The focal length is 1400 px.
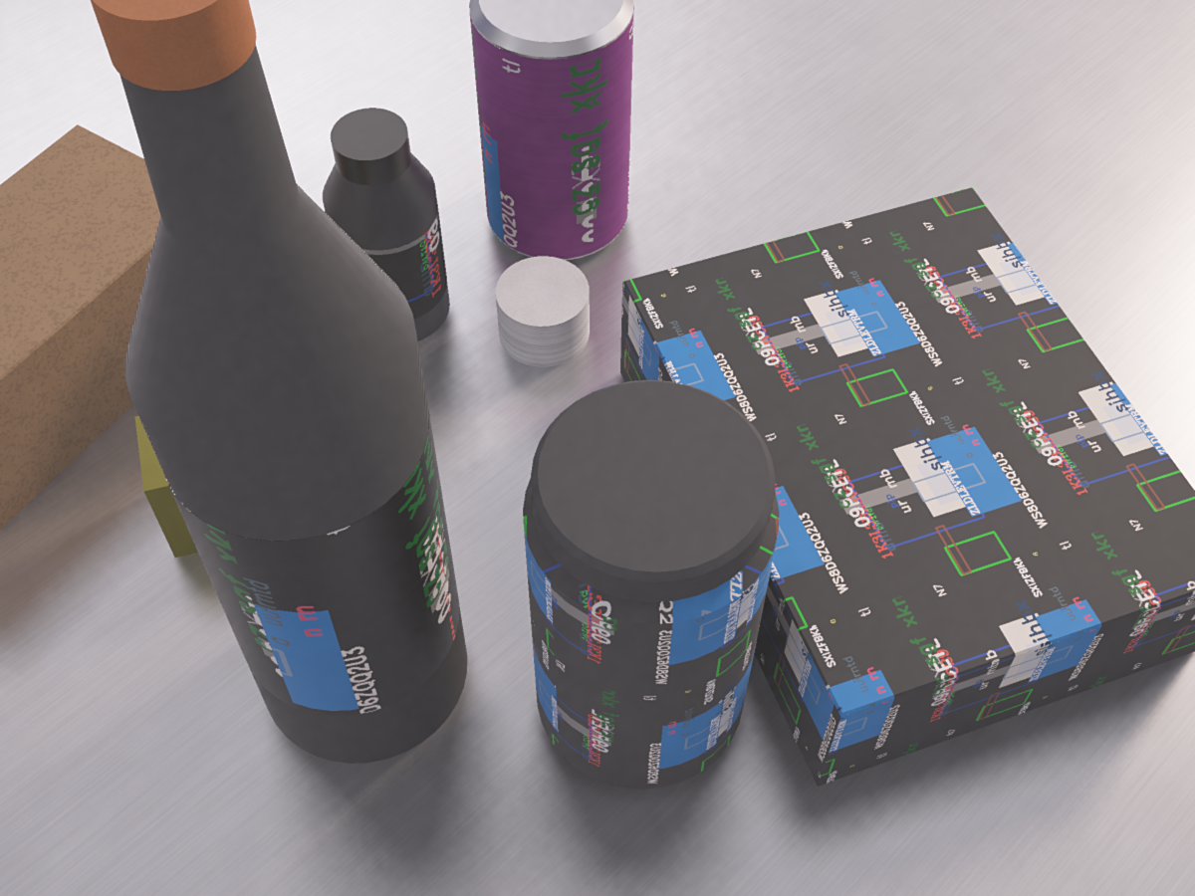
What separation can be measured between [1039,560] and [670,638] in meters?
0.155

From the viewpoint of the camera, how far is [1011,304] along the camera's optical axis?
21.55 inches

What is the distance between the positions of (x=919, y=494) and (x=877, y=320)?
8.1cm

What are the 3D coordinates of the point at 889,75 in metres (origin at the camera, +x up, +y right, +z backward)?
(0.190, 0.149, -0.716)

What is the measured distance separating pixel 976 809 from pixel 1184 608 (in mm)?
100

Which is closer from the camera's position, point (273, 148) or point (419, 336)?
point (273, 148)

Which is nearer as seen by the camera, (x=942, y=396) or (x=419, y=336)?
(x=942, y=396)

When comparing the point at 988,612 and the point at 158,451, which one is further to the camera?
the point at 988,612

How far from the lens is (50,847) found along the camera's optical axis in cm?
48.1

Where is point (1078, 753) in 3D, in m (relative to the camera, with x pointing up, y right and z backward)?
(-0.109, 0.172, -0.502)

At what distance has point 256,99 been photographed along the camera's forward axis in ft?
0.971

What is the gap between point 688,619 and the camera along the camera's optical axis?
0.391 meters

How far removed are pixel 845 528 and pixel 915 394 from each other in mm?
67

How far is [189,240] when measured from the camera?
31.7 cm

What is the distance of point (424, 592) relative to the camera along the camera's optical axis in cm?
43.6

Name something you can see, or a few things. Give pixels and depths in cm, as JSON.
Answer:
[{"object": "box", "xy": [928, 477], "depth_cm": 49.9}, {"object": "can", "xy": [555, 120], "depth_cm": 56.8}]

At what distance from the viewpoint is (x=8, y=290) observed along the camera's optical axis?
21.33 inches

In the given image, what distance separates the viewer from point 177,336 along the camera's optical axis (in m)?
0.334
